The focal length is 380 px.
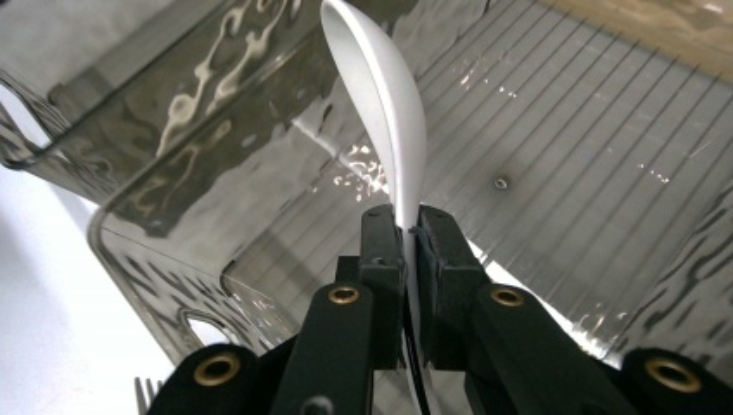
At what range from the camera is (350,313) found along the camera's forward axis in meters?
0.064

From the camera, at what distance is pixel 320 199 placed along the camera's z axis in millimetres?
192

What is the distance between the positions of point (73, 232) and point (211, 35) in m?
0.146

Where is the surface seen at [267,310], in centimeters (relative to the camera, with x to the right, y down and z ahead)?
(-4.6, 4.8, 17.4)

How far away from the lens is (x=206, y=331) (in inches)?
4.91

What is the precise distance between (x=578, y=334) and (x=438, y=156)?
10.0 cm

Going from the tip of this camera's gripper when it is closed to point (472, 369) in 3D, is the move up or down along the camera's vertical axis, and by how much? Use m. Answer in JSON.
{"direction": "down", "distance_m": 0.024}

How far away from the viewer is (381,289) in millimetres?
76

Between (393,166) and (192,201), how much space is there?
84 millimetres

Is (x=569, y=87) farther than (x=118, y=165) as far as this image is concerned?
Yes

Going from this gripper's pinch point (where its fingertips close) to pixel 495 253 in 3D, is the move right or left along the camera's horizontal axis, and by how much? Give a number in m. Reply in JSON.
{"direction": "right", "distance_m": 0.049}

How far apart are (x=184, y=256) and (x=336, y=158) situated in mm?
88

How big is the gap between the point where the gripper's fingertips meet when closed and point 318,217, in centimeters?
8.3

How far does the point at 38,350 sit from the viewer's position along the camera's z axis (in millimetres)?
186

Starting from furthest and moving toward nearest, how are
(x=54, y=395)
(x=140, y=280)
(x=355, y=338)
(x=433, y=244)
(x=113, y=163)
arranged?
(x=54, y=395) > (x=113, y=163) > (x=140, y=280) > (x=433, y=244) > (x=355, y=338)

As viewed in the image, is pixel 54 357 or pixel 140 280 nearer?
pixel 140 280

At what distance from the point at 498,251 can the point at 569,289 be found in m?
0.032

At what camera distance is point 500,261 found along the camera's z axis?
16.7cm

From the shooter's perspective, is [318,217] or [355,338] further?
[318,217]

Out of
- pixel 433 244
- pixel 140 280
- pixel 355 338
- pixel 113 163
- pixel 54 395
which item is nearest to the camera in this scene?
pixel 355 338

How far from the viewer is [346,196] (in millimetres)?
191

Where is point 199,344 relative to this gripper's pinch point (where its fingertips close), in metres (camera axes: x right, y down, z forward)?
(-0.059, 0.035, 0.000)

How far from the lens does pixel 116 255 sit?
113 millimetres

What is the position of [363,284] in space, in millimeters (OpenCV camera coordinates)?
(0, 16, 76)

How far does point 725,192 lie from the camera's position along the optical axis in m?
0.163

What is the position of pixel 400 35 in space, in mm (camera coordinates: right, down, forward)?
(16, -83, 181)

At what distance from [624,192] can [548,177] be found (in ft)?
0.108
